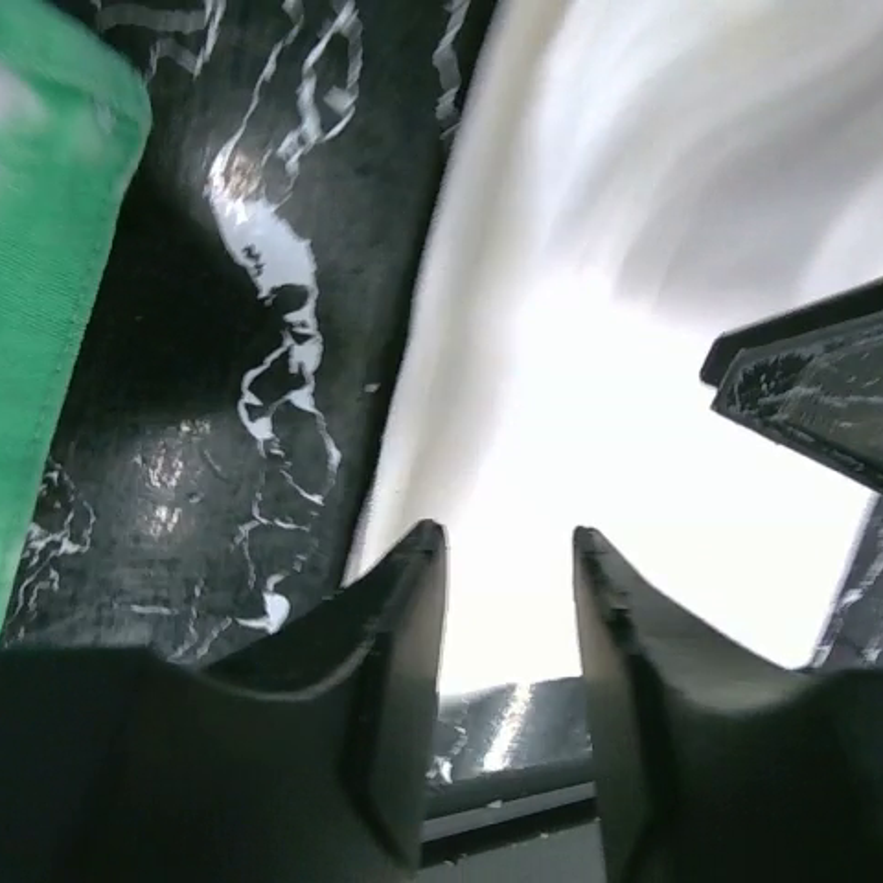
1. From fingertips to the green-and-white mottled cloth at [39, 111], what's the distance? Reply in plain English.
The separation between the fingertips and the green-and-white mottled cloth measures 111 millimetres.
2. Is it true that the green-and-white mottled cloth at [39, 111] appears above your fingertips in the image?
Yes.
